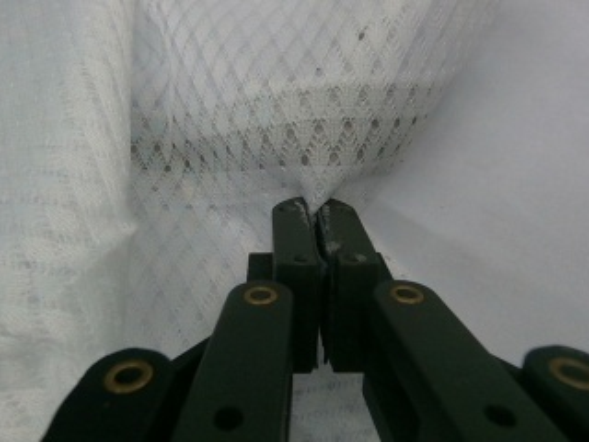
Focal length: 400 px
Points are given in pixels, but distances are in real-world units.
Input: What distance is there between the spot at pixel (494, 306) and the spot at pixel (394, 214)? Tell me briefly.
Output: roughly 3.5 cm
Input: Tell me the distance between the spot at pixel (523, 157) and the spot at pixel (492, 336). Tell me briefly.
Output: approx 5.4 cm
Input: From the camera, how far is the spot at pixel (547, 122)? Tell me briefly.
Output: 12.1 cm from the camera.
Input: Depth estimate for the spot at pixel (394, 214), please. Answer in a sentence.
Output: Its depth is about 11.7 cm.
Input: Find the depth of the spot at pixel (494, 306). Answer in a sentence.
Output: It's 10.3 cm away.
